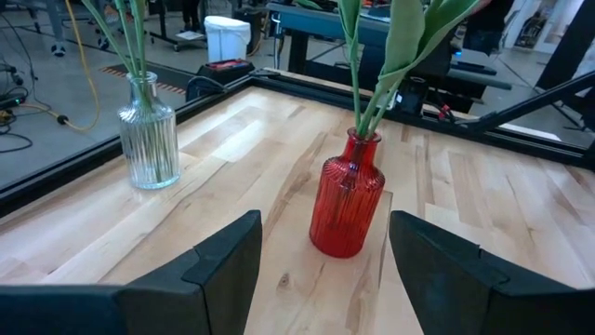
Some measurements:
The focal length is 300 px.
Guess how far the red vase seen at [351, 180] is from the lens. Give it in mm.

263mm.

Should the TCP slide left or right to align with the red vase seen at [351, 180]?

Right.

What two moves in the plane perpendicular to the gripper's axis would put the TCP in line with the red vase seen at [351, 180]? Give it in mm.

34mm to the right / 42mm down.

